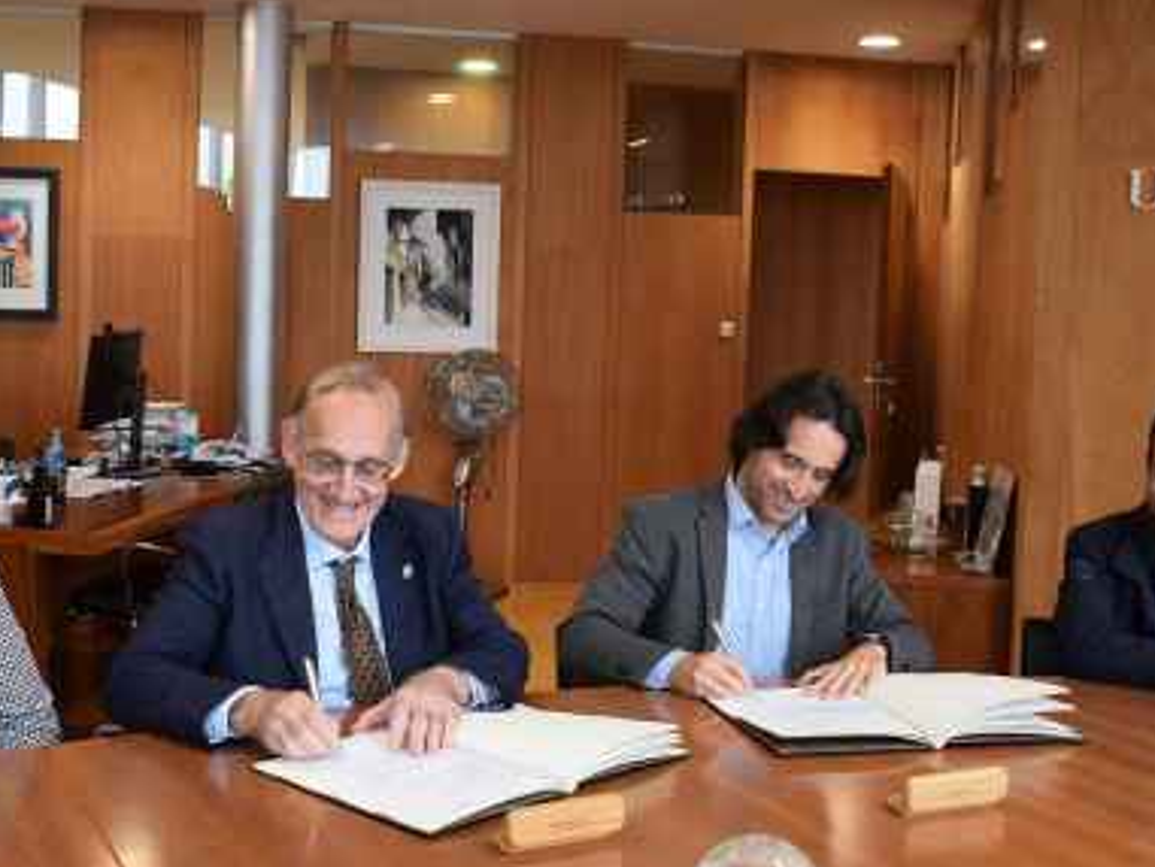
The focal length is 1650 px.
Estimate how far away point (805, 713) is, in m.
2.510
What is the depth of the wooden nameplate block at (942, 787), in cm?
211.9
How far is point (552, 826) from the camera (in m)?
1.934
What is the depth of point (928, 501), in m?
5.973
